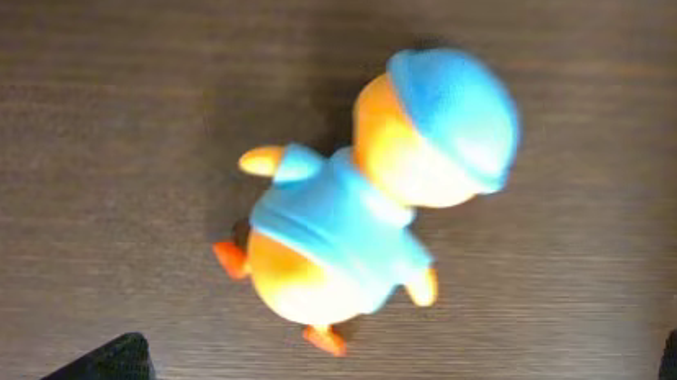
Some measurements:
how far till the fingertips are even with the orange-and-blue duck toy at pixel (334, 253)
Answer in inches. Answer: 2.6
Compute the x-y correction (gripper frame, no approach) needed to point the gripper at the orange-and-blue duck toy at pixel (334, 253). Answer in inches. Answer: 0.9 to the left and 0.9 down
